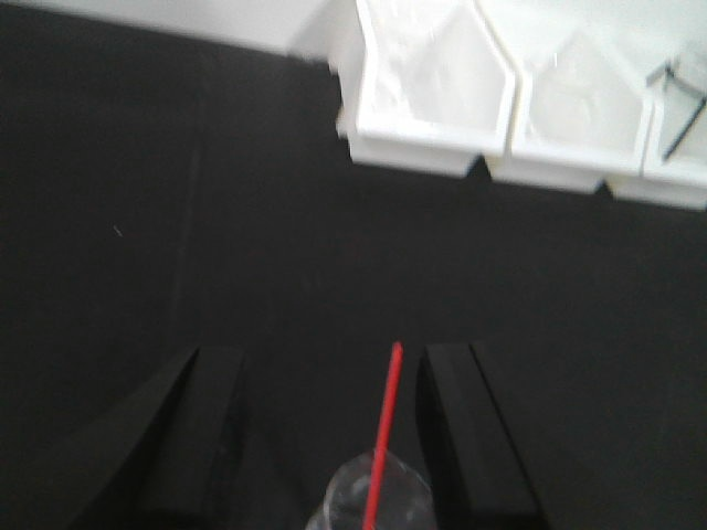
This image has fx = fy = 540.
Ranking the spot at [120, 134] and the spot at [164, 331] by depth, the farther comes out as the spot at [120, 134].
The spot at [285, 260] appears at a camera distance of 44.8 centimeters.
Relative to the camera, the spot at [457, 235] sits at a depth of 52.4 centimeters.
For the spot at [77, 449] versus the spot at [429, 220], the deeper object is the spot at [429, 220].
The estimated distance from the spot at [457, 235] to the spot at [285, 260] is 17.7 centimeters.
